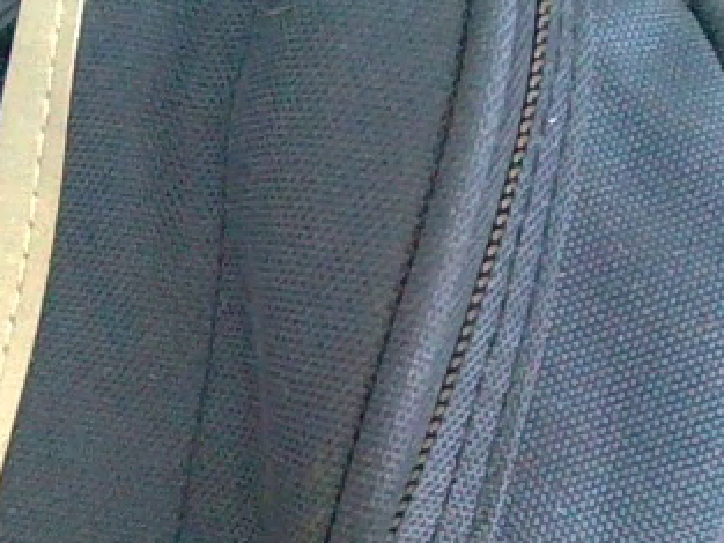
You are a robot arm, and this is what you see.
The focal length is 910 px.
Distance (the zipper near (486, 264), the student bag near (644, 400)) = 0.03 meters
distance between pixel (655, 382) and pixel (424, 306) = 0.03 meters
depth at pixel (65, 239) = 0.12 meters
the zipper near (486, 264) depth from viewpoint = 0.09 meters
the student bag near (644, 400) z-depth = 0.10 meters
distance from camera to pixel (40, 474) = 0.11 meters
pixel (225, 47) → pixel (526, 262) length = 0.05 meters
